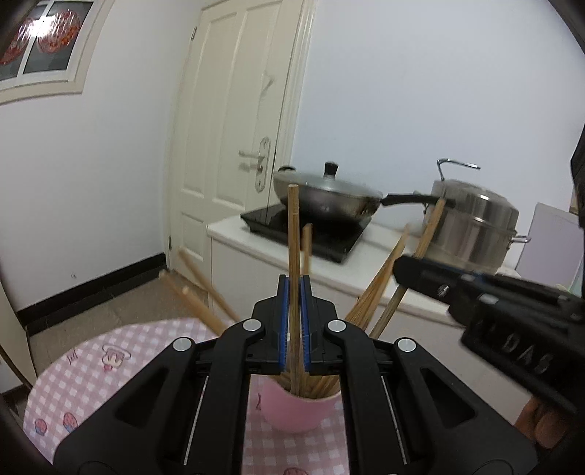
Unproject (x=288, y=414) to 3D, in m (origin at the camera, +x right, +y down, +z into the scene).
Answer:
(-0.005, 0.176, 0.156)

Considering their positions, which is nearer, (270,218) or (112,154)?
(270,218)

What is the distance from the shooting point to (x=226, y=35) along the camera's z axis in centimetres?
91.2

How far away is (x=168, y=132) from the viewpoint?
1.25m

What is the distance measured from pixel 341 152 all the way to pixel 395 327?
647 millimetres

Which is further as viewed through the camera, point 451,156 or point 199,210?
point 199,210

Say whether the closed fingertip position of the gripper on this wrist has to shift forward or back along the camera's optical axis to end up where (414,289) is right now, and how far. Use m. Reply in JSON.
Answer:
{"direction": "back", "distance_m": 0.025}

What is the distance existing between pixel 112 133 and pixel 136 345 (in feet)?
4.25

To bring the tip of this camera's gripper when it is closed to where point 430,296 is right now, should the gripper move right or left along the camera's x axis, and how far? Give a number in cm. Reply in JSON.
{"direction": "right", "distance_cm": 6.8}

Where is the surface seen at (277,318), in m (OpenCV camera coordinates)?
(-0.007, 0.037, 0.086)

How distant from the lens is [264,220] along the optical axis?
54.4 centimetres

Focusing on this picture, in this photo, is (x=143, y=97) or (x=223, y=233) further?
(x=143, y=97)

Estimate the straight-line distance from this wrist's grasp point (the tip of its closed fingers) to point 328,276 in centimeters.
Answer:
30.2

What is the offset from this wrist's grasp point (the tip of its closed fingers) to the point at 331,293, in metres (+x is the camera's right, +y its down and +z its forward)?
(0.073, 0.098, 0.289)

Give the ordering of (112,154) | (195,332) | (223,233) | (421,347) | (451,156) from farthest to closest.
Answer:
(112,154) → (451,156) → (223,233) → (195,332) → (421,347)

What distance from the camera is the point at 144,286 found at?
1269 millimetres

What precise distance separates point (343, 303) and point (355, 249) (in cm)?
18.5

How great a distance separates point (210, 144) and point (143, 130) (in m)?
0.53

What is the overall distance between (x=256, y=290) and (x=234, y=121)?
2.792 feet

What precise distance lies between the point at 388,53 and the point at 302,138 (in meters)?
0.52

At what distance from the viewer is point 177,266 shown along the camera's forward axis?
1.48 meters

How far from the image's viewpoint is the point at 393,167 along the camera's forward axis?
738 millimetres

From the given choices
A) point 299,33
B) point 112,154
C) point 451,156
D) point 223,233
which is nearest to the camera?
point 223,233

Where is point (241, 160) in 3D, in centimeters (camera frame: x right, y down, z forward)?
(-25.1, -30.7, 103.2)

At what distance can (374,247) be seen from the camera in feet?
1.94

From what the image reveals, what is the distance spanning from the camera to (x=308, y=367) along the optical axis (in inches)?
2.57

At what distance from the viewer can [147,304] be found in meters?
1.13
